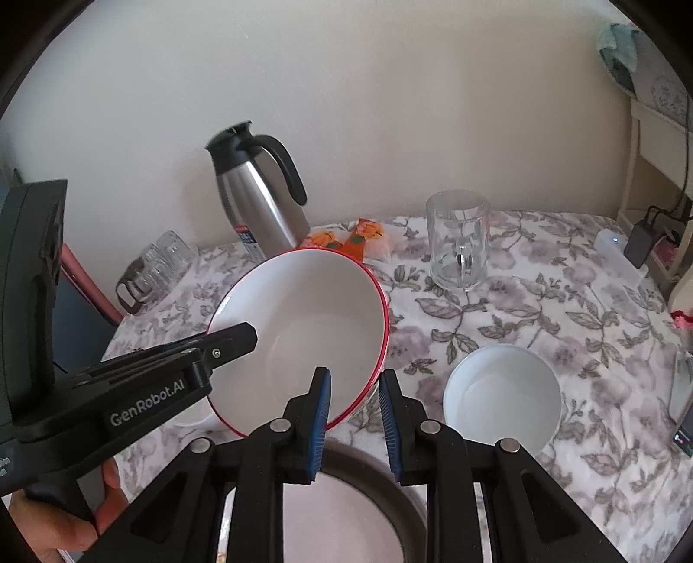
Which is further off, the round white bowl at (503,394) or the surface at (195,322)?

surface at (195,322)

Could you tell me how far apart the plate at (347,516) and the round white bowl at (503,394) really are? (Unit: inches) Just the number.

7.4

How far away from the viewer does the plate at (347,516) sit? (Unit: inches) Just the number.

7.5

